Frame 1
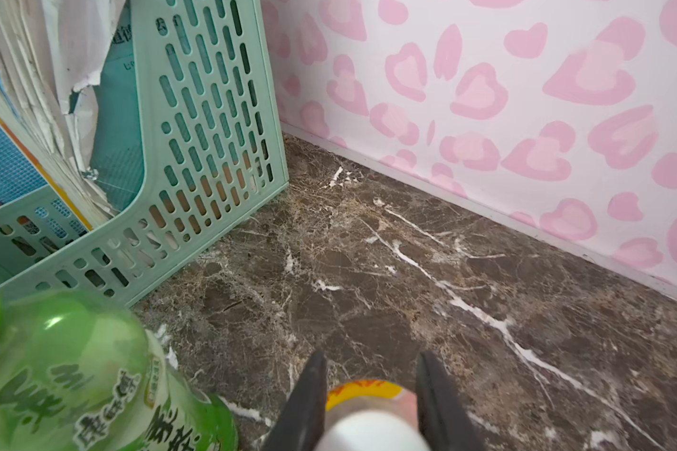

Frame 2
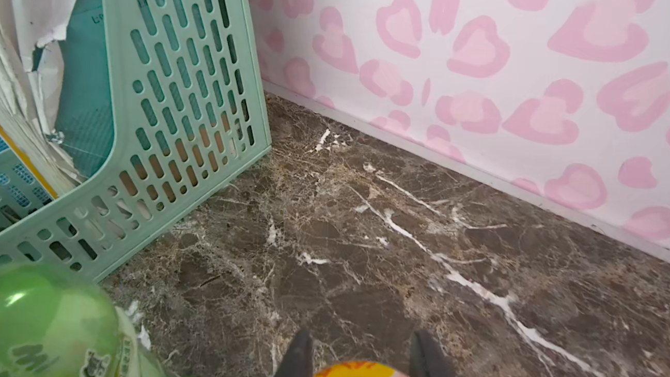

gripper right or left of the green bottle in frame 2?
Right

